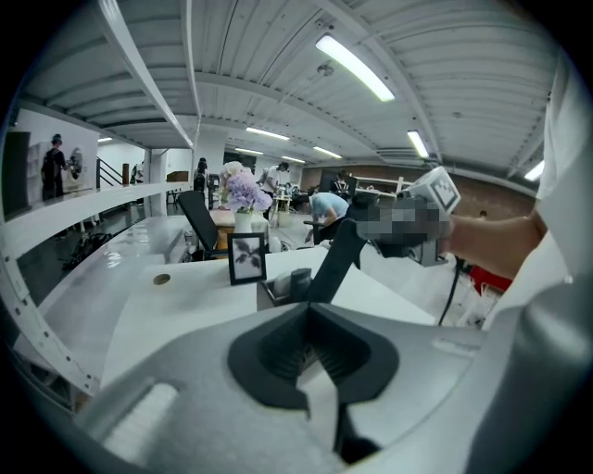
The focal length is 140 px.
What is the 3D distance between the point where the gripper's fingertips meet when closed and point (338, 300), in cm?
33.0

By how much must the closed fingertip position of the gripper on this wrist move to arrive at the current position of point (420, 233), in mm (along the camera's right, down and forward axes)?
(172, -55, 68)

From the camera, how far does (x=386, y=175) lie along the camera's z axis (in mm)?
4085

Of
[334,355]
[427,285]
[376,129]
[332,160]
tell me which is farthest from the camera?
[332,160]

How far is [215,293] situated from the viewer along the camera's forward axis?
335 mm

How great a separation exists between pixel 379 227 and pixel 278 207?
3973mm

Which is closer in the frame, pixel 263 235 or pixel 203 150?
pixel 263 235

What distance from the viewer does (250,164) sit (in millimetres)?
5065

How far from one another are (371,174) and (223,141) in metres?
5.298

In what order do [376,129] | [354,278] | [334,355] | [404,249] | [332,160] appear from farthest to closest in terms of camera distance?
[332,160]
[376,129]
[354,278]
[404,249]
[334,355]

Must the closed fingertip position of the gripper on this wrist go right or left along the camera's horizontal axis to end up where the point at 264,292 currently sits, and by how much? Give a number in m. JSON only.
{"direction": "left", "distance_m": 0.075}

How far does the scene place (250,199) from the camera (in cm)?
35.7

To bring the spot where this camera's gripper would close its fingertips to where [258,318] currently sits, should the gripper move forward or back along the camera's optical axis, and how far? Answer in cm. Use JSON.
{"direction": "back", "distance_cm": 3.3}

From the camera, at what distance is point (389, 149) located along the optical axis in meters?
3.399

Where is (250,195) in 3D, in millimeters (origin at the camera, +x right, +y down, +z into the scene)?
(-141, -106, 358)

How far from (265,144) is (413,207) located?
20.075 ft

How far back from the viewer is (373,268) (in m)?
2.285

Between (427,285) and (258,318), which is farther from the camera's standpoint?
(427,285)

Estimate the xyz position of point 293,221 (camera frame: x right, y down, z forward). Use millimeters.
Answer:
(-294, -404, 4295)

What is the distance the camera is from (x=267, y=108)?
253.6cm

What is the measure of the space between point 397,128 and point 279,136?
300.1 centimetres

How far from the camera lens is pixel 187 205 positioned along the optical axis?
0.667 m

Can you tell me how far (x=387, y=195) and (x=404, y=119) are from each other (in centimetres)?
229.0

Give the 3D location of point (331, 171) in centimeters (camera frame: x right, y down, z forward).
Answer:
(73.4, -163.3, 339.7)

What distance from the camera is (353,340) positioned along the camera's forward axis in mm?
62

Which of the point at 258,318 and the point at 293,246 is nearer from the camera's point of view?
the point at 258,318

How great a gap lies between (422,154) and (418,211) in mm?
3880
